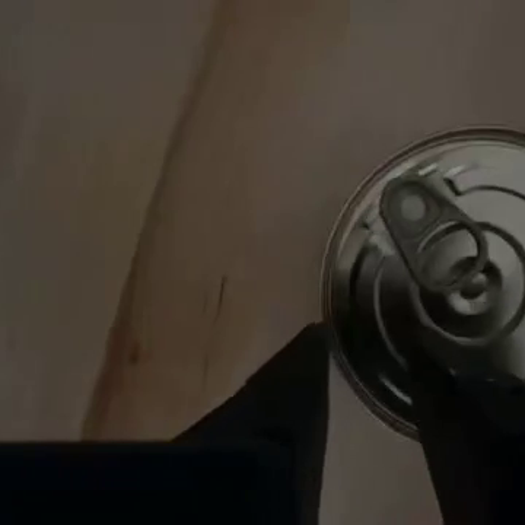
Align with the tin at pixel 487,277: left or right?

right

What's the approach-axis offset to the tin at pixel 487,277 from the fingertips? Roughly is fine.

5 cm

